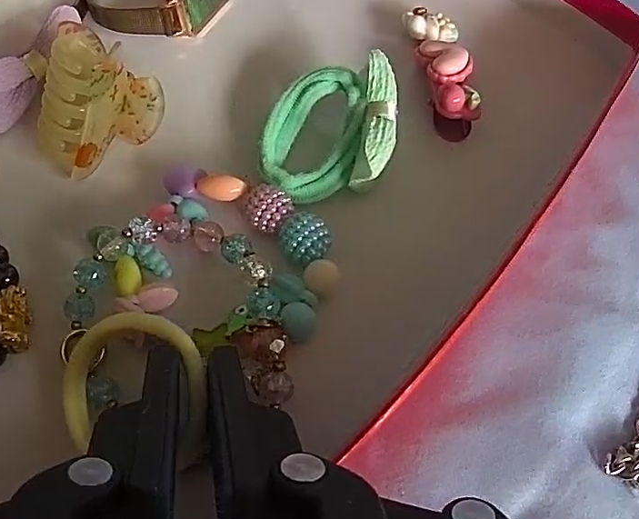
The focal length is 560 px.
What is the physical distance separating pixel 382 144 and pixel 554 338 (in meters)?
0.070

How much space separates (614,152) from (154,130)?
0.523 feet

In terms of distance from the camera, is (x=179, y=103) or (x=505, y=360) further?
(x=179, y=103)

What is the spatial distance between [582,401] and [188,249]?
0.371ft

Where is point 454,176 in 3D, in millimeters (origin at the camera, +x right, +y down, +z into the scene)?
(42, -24, 166)

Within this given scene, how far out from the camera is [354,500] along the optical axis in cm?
7.9

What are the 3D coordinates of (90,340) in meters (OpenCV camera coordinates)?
(-0.052, 0.020, 0.122)

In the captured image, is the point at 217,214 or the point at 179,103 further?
the point at 179,103

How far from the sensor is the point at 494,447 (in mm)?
125

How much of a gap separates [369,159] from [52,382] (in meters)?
0.099

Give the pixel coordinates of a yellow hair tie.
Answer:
(90, 357)

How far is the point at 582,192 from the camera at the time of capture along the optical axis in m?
0.168

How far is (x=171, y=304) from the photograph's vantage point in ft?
0.448

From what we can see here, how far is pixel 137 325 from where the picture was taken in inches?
4.80

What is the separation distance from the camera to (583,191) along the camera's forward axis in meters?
0.169

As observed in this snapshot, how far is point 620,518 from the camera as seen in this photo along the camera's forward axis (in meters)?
0.117

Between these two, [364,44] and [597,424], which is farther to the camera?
[364,44]

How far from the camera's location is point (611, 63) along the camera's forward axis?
0.196m
